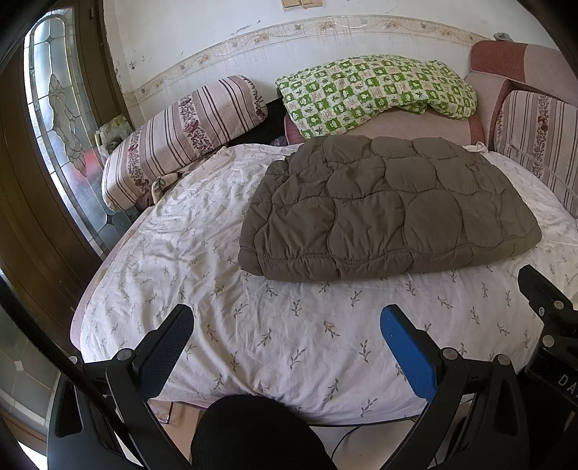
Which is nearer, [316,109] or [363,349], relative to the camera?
[363,349]

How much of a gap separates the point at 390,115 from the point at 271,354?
0.775 meters

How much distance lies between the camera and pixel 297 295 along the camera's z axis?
0.297 m

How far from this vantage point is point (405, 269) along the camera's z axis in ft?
0.834

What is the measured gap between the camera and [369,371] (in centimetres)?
19.9

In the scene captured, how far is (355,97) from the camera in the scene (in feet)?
1.877

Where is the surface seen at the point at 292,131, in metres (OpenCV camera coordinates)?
(0.019, -0.402, 0.742)

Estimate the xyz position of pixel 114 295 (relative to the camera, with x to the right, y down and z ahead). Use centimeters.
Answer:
(-36.5, 11.3, 35.6)

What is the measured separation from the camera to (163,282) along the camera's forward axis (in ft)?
1.192

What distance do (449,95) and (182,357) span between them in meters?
0.973

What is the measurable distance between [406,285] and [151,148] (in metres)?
0.892

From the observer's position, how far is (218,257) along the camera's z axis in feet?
1.261

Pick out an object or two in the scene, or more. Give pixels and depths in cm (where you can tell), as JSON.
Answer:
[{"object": "glass door", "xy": [61, 119]}, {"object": "brown quilted padded garment", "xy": [390, 210], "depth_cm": 26.9}]

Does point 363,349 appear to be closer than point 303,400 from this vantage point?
No

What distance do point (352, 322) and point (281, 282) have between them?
11.9 centimetres

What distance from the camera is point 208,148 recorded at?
744 millimetres

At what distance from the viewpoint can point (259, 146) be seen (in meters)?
0.742

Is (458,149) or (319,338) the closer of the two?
(319,338)
